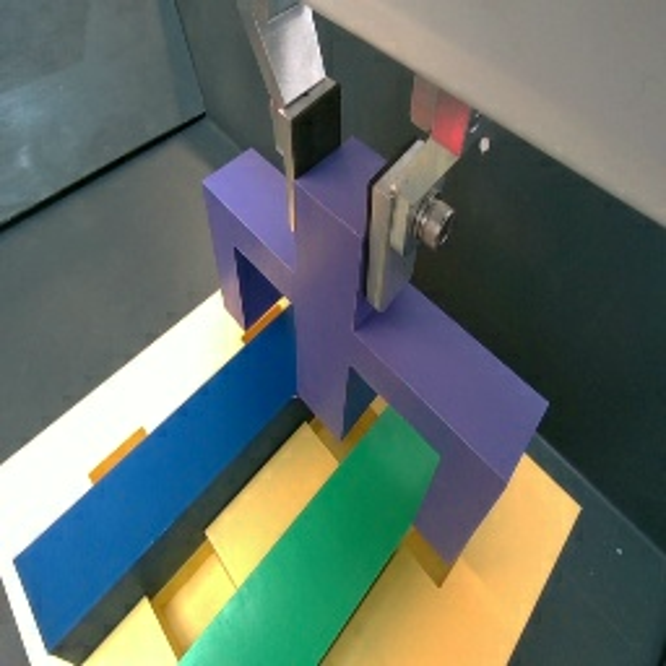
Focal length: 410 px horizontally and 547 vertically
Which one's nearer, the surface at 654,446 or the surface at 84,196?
The surface at 654,446.
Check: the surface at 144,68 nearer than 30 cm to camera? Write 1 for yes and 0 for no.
0
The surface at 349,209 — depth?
Close to 12.9 cm.
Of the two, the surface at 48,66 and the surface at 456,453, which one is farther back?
The surface at 48,66 is deeper.
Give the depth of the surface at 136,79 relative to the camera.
About 44.0 cm.
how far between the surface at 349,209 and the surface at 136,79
Best guess: 41.8 cm.
